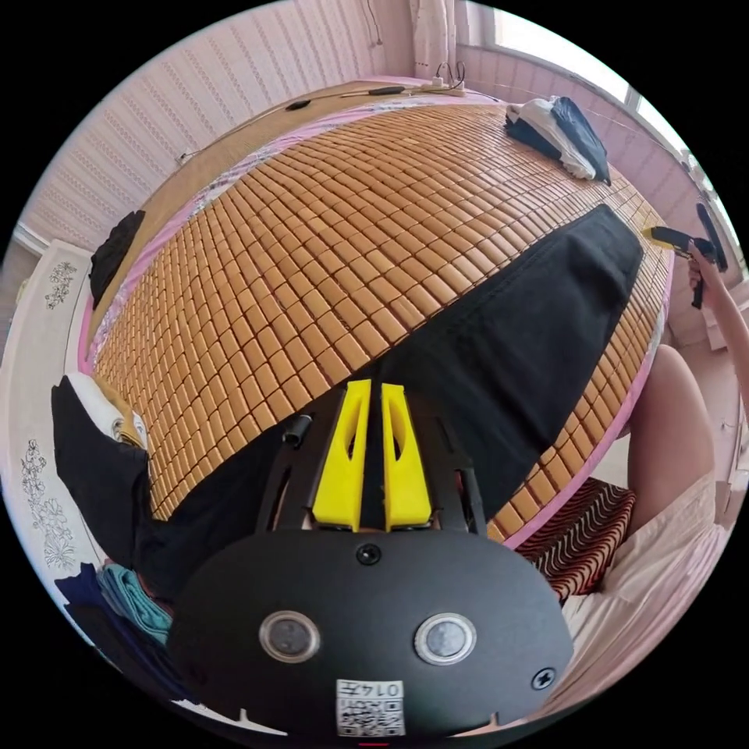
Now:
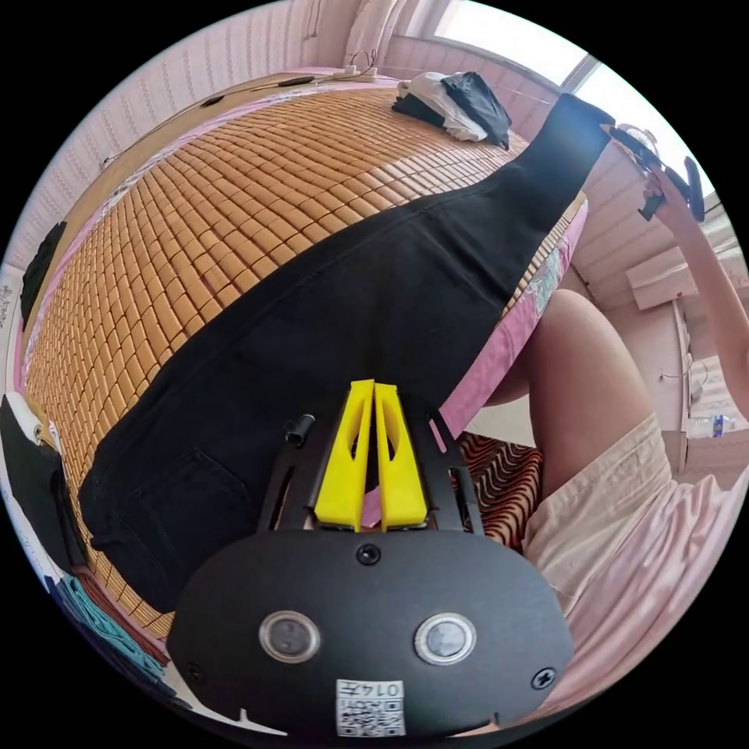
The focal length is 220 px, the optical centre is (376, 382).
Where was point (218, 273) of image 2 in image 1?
[405, 305]
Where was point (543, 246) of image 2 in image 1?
[652, 302]
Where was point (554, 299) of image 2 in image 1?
[658, 354]
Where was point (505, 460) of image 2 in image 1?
[606, 500]
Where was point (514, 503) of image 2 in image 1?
[610, 537]
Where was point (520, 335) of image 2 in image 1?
[637, 391]
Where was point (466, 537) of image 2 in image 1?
on the gripper
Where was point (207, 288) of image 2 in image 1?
[394, 319]
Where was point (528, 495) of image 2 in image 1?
[621, 530]
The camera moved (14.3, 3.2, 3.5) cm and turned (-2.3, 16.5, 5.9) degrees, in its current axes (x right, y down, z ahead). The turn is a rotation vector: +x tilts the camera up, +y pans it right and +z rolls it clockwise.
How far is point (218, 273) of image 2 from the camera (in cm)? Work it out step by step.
Same point in image 1: (405, 305)
Lens distortion: too large to triangulate
Depth ≈ 20.4 cm
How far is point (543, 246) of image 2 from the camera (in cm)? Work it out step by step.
Same point in image 1: (652, 302)
Lens distortion: too large to triangulate
Depth ≈ 29.4 cm
